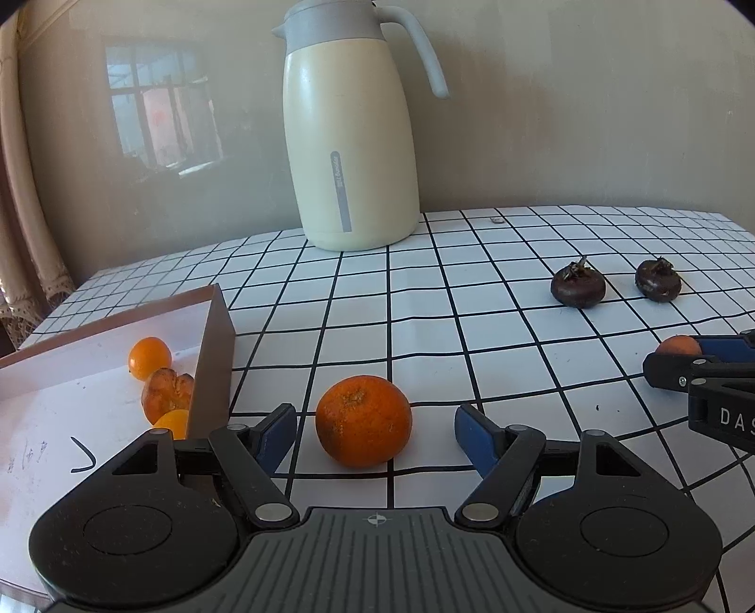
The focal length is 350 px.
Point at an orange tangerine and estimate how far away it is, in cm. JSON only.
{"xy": [362, 421], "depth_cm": 13.9}
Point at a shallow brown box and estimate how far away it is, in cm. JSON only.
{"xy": [215, 368], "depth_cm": 18.7}
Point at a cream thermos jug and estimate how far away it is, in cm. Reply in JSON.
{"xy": [352, 142], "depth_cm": 29.1}
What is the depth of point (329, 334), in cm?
24.7
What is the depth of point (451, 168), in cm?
42.5
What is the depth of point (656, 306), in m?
0.218
